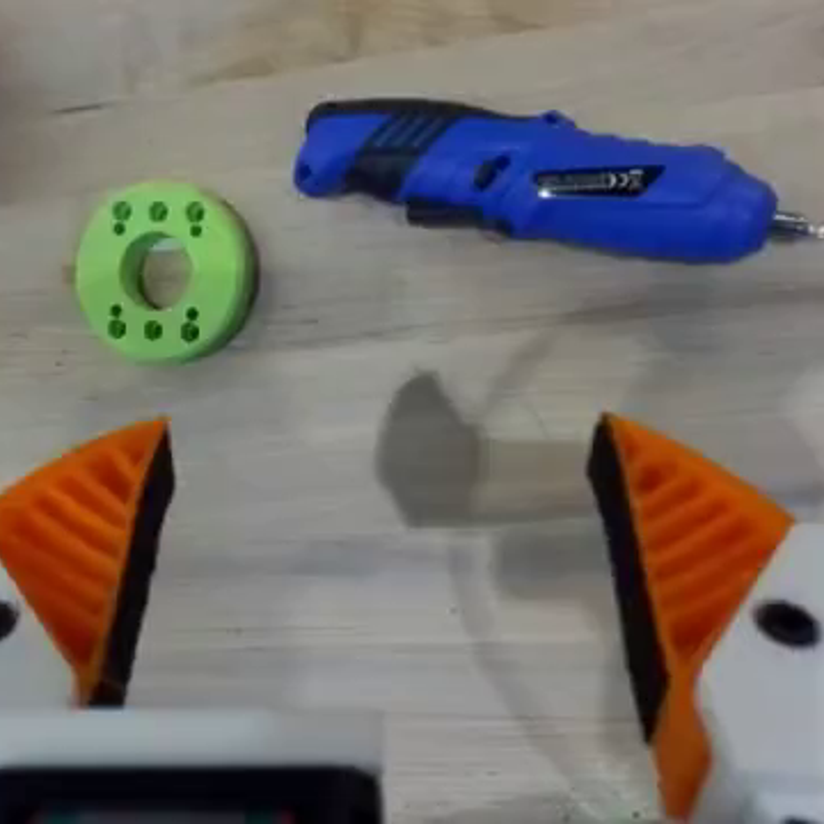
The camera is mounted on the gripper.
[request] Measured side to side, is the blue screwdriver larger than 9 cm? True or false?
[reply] false
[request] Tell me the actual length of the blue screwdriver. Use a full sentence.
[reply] End to end, the blue screwdriver spans about 20.1 cm.
